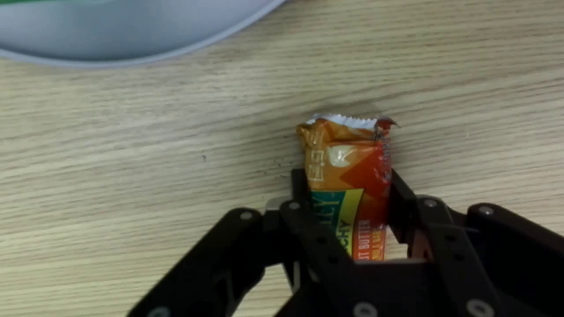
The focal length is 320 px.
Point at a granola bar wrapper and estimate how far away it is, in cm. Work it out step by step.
Pixel: (345, 141)
Edge pixels: (308, 184), (389, 189)
Span in pixels = sqrt((389 - 308)**2 + (189 - 184)**2) = 81 px
Physical span ~ 3.7 cm
Depth = focal length * physical span / span in pixels = 320 * 3.7 / 81 = 14.6 cm
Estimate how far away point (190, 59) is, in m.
0.149
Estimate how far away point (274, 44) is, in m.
0.149
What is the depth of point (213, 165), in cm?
16.8
